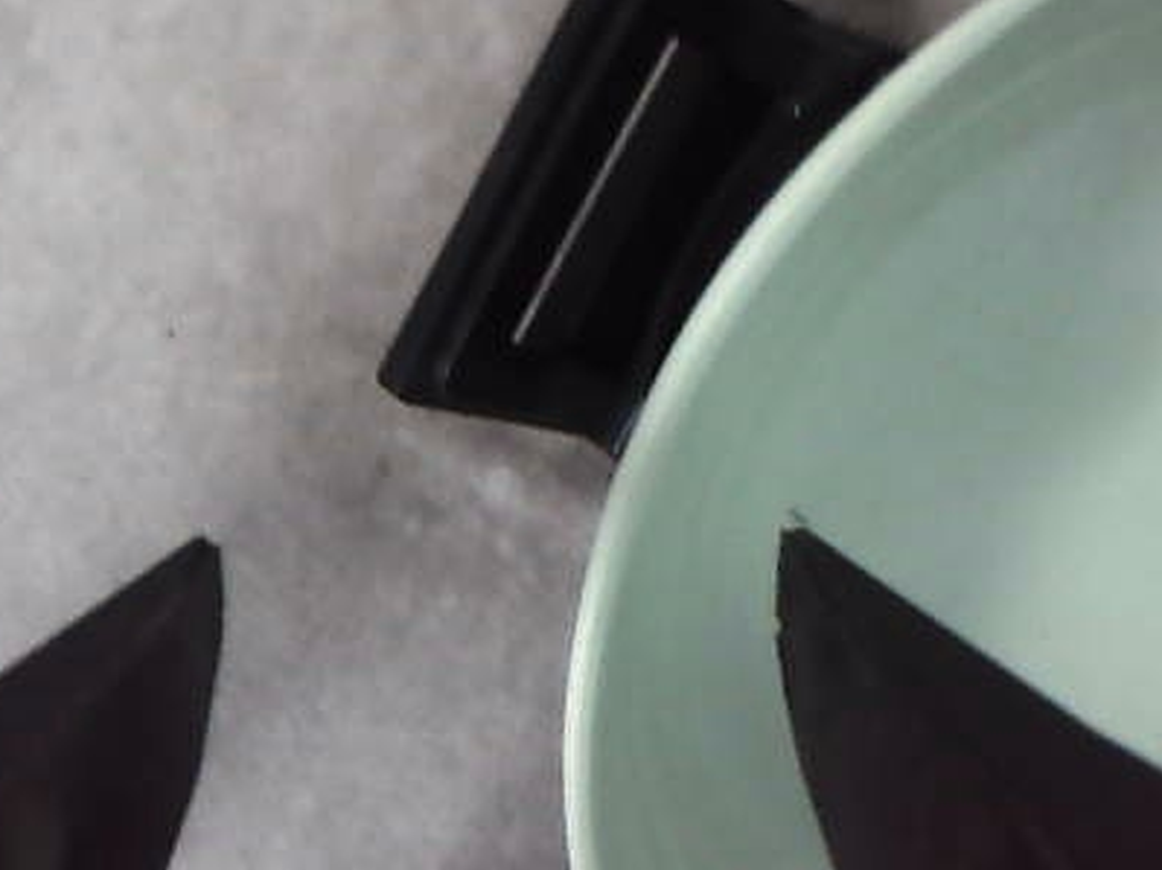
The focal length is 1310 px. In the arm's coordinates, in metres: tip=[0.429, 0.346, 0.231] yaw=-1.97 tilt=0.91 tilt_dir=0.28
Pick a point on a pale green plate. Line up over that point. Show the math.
Pale green plate: at (1055, 338)
Going straight down, the gripper lands at: (629, 588)
Offset right in the picture: about 0.028 m
Offset up in the picture: about 0.037 m
Picture right, in the arm's axes = (cos(yaw), sin(yaw)) = (cos(-1.97), sin(-1.97)) = (-0.389, -0.921)
Picture up, in the arm's axes = (-sin(yaw), cos(yaw)) = (0.921, -0.389)
Move = offset right * picture right + offset up * picture up = 0.028 * (-0.389, -0.921) + 0.037 * (0.921, -0.389) = (0.023, -0.040) m
Goal = tip + move = (0.429, 0.346) + (0.023, -0.040) = (0.452, 0.306) m
Length of the move = sqrt(0.023^2 + (-0.040)^2) = 0.046 m
Lined up to begin with (within 0.02 m)? 0.046 >= 0.02, so no
